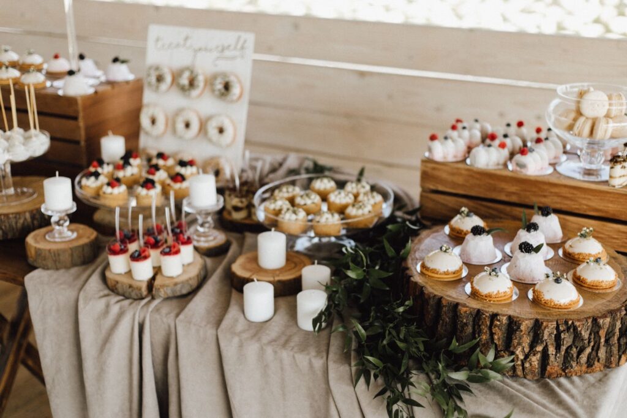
The vector from the glass dessert stand at <308, 231> to the berry tart at <556, 292> has a length of 0.53 m.
The glass pedestal stand at <204, 222> is at a depth of 1.95 m.
For the berry tart at <556, 292> versus the tree stump slice at <273, 277>, the deeper object is the tree stump slice.
